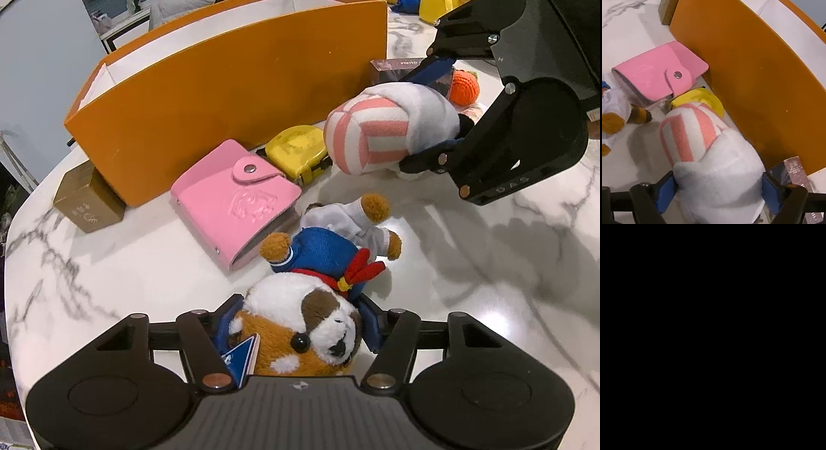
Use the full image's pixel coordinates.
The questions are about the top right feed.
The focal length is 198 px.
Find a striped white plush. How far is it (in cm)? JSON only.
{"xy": [712, 154], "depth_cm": 12.0}
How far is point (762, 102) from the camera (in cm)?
20.0
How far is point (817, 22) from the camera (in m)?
1.384
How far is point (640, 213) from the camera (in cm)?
6.6
